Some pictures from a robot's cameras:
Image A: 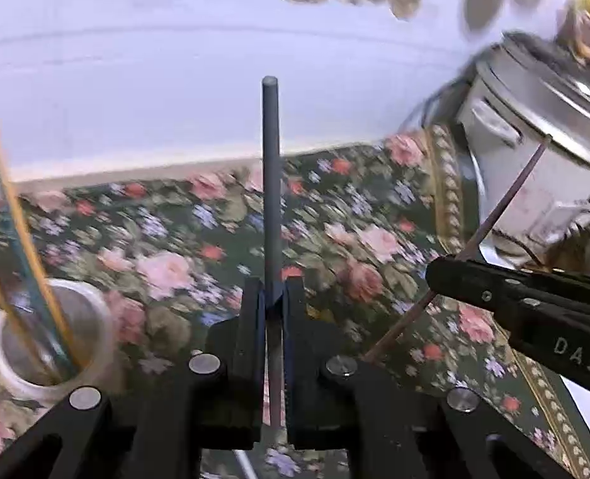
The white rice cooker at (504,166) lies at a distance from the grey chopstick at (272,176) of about 413 mm.
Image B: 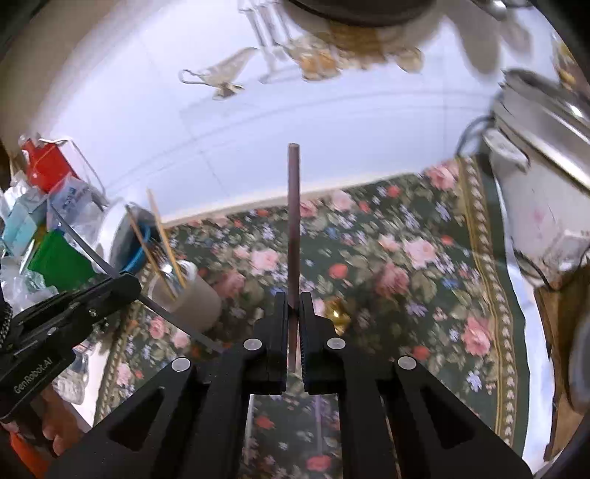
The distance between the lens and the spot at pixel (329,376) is 67 mm.
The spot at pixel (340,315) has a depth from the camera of 286 mm.
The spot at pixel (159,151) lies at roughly 377 mm from the camera.
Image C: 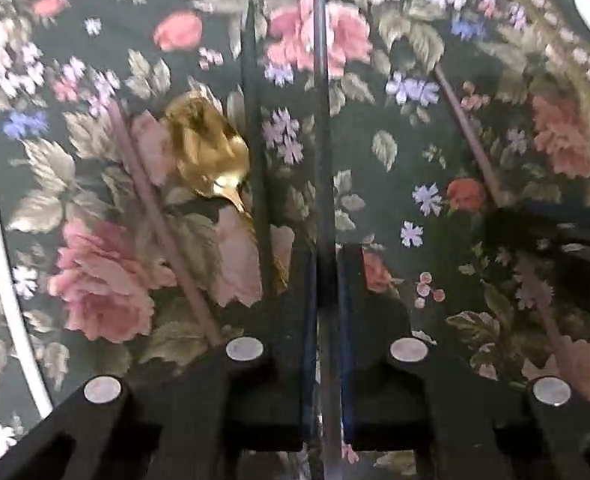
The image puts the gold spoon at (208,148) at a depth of 205 mm.
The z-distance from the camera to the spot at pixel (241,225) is 205 mm.
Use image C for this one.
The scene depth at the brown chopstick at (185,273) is 196 mm.
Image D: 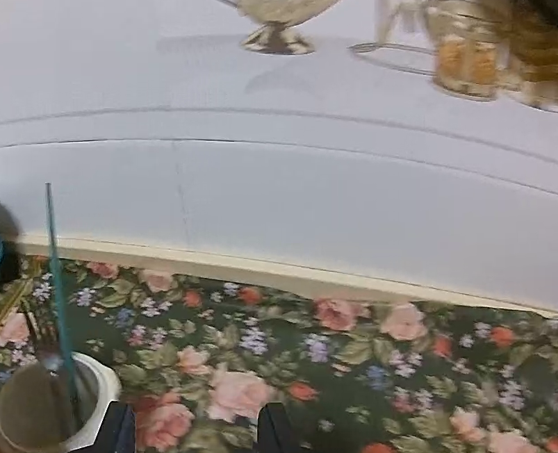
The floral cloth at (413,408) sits 346 mm from the camera.
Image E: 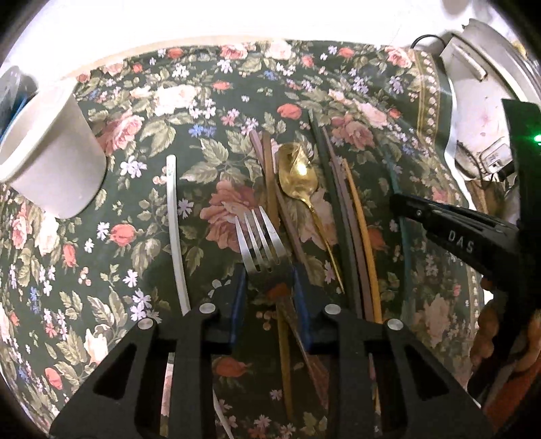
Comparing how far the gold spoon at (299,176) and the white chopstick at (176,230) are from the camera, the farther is the gold spoon.
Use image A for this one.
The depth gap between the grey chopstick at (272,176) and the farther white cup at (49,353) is 99 mm.
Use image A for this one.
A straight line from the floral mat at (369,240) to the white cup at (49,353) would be 379 mm long.
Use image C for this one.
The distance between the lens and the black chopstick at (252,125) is 214 mm.
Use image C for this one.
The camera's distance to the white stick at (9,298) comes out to 183 mm.
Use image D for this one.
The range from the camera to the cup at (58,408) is 260 mm.
